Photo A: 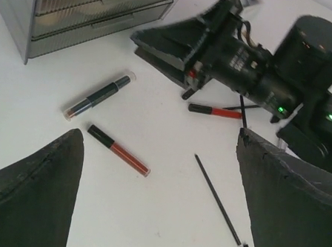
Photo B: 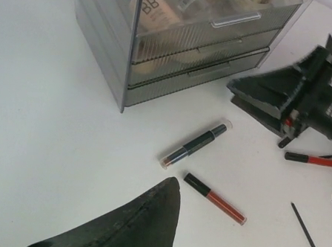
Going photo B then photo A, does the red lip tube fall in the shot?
no
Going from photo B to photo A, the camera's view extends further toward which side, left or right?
right
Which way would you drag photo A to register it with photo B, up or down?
down
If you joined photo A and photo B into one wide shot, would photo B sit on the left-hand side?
yes
